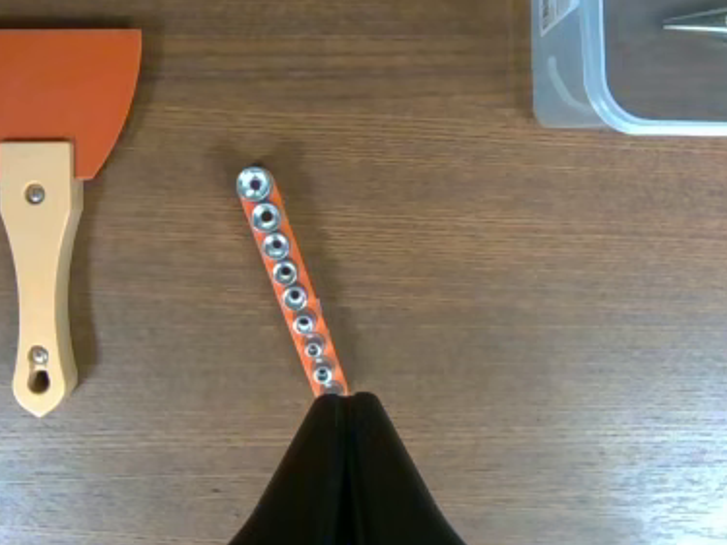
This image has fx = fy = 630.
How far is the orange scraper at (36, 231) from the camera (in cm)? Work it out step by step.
Physical size ≈ 18.1 cm
Endpoints: (36, 30), (36, 416)
Size in the image = 416 - 30 = 386 px
Depth = focal length · physical size / size in the image = 630 · 18.1 / 386 = 29.5 cm
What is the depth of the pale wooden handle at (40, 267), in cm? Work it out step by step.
Physical size ≈ 12.8 cm
Endpoints: (40, 142), (40, 416)
Size in the image = 416 - 142 = 274 px
Depth = focal length · physical size / size in the image = 630 · 12.8 / 274 = 29.4 cm
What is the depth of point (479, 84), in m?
0.314
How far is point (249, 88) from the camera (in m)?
0.310
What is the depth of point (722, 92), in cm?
31.7
